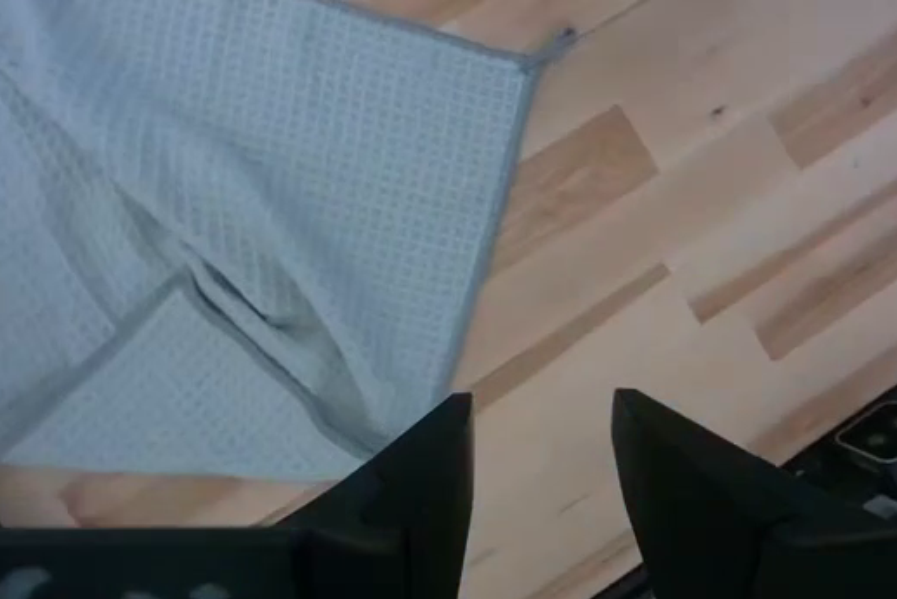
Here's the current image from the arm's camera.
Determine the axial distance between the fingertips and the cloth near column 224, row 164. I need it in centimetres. Around 20.5 centimetres
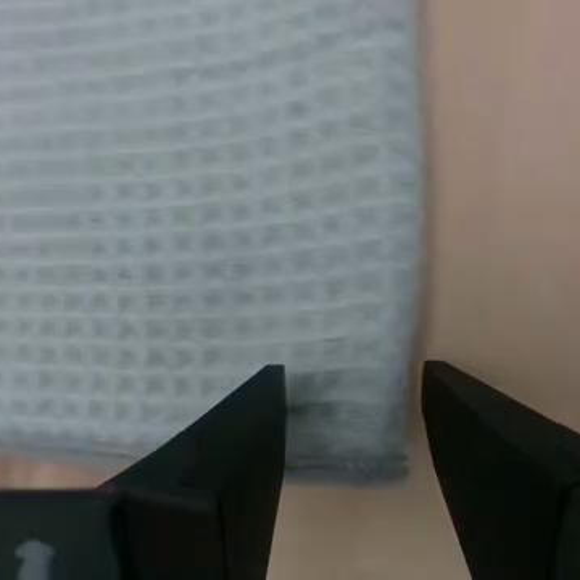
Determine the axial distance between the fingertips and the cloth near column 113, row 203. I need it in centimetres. Around 3.5 centimetres
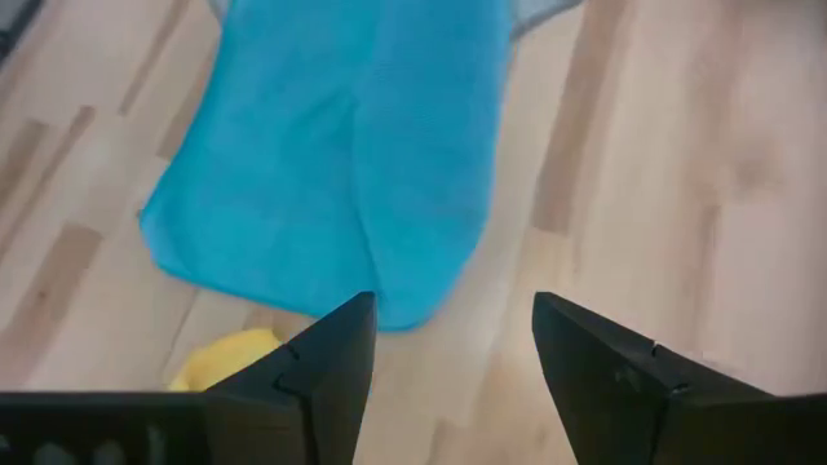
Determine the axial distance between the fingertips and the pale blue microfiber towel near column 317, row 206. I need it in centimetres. Around 21.2 centimetres
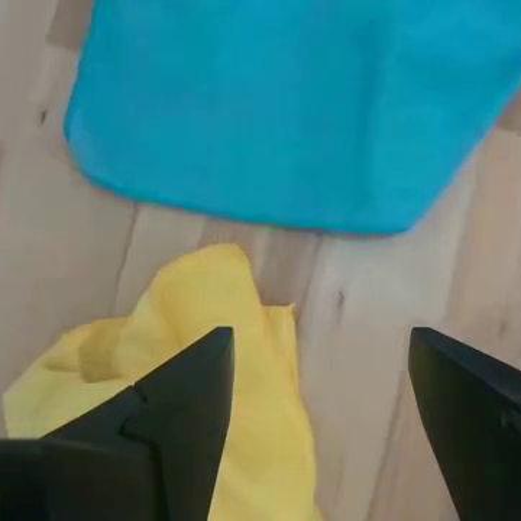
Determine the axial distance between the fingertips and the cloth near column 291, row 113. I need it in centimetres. Around 23.9 centimetres
